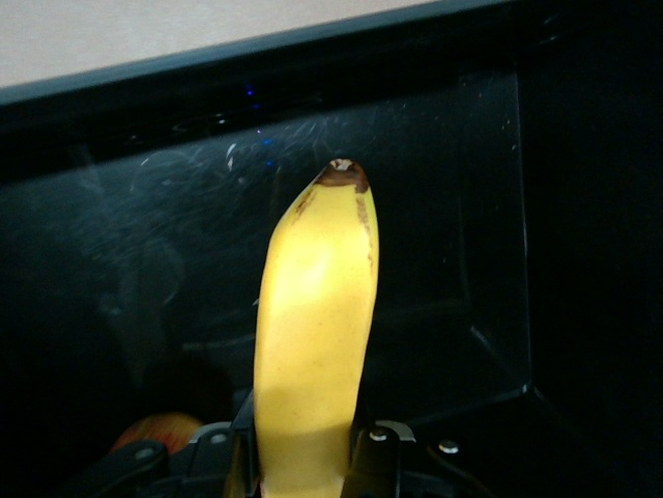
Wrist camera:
<question>Depth of the red apple at (155, 429) from the viewer? Give it in centimeters. A rough figure will do. Tell me briefly.</question>
<answer>23 cm from the camera.</answer>
<question>Distance from camera to the spot at pixel (608, 170): does it exceed 8 cm? Reply YES or NO.</question>
<answer>YES</answer>
<question>In this picture, how far from the camera is the spot at pixel (41, 20)? Give it in centimeters. A rough figure will do. Tell me briefly.</question>
<answer>It's roughly 17 cm from the lens.</answer>
